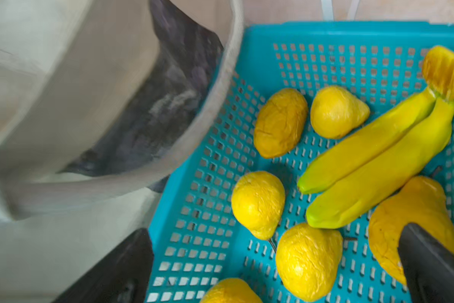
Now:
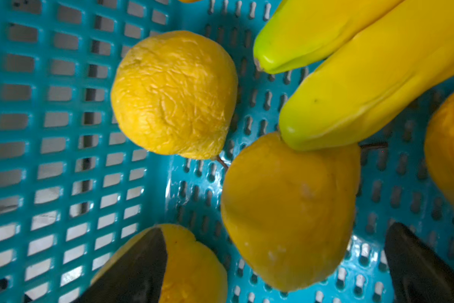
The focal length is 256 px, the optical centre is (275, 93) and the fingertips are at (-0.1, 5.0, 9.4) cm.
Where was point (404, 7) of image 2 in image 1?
[354, 173]
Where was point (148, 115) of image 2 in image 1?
[253, 205]
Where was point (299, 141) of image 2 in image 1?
[314, 222]
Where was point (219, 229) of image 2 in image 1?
[264, 289]
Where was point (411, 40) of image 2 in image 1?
[356, 186]
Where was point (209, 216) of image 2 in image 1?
[259, 280]
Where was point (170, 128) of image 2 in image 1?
[259, 213]
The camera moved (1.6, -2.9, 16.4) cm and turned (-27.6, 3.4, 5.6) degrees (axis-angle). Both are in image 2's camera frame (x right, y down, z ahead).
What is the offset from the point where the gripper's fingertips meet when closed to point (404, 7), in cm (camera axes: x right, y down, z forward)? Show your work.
In image 1: (354, 173)
Lens distortion: small
Without the rotation = (354, 173) rotated by (27.6, -3.4, -5.6) degrees = (337, 40)
Parallax in x = 337 - 404 = -67 px
Pixels from centre = 337 - 275 = 62 px
Depth = (focal length * move right - pixels from centre * move ahead) / parallax = (256 * 1.6 - 62 * 16.4) / (-67) = (409.6 - 1016.8) / (-67) = -607.2 / (-67) = 9.1 cm
Right of the camera ≈ 4.6 cm
Down from the camera ≈ -2.8 cm
Offset = (right, down, depth) - fingertips = (4.6, -2.8, 9.1) - (-0.1, 5.0, 9.4) = (4.7, -7.8, -0.3) cm
Is that point where the fingertips would close? no
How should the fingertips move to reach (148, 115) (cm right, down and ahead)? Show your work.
In image 1: (253, 205)
Lens distortion: small
Without the rotation = (253, 205) rotated by (27.6, -3.4, -5.6) degrees = (244, 78)
Parallax in x = 244 - 148 = 96 px
Pixels from centre = 244 - 275 = -31 px
Depth = (focal length * move right - pixels from centre * move ahead) / parallax = (256 * 1.6 - (-31) * 16.4) / 96 = (409.6 - (-508.4)) / 96 = 918 / 96 = 9.6 cm
Right of the camera = (x - centre x) * depth / focal length = (148 - 275) * 9.6 / 256 = -4.8 cm
Down from the camera = (y - centre y) * depth / focal length = (115 - 93) * 9.6 / 256 = 0.8 cm
Offset = (right, down, depth) - fingertips = (-4.8, 0.8, 9.6) - (-0.1, 5.0, 9.4) = (-4.7, -4.2, 0.2) cm
Is that point where the fingertips would close? no
